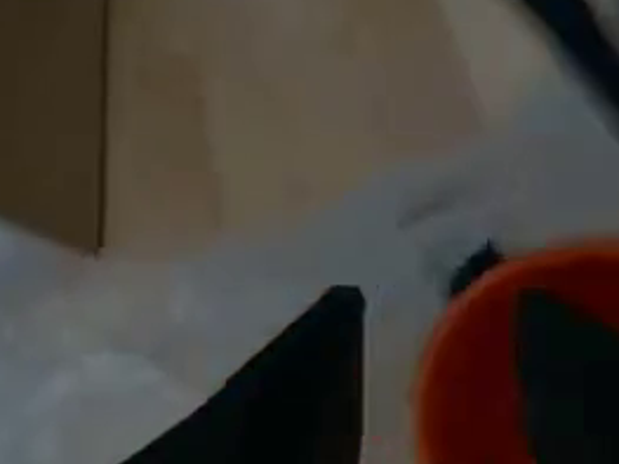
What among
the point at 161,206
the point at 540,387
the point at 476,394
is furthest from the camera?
the point at 161,206

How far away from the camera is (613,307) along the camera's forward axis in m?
0.202

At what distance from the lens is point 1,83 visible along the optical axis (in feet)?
1.190

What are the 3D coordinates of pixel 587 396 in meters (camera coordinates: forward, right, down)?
(0.077, 0.029, 0.017)

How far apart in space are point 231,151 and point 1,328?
148mm

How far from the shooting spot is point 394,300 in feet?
1.043

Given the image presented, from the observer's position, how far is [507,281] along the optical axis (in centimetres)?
19.2

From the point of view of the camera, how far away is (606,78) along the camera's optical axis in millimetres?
133

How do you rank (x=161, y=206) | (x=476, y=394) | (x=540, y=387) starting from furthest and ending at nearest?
(x=161, y=206) → (x=476, y=394) → (x=540, y=387)

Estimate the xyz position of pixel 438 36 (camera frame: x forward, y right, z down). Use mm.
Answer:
(339, 59, -89)

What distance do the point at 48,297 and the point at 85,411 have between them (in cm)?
6.1

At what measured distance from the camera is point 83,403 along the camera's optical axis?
37.9 centimetres

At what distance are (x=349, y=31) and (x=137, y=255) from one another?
0.500 ft

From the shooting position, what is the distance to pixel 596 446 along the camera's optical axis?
0.076 meters

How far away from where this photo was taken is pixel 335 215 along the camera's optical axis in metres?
0.343

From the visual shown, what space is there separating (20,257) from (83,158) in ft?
0.191

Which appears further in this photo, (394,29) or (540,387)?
(394,29)

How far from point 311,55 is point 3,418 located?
0.781ft

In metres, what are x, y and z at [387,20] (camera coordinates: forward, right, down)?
(0.355, 0.037, -0.101)

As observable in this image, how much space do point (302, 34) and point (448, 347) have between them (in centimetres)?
22.6

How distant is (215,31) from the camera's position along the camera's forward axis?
40.7 cm

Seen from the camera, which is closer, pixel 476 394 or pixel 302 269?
pixel 476 394
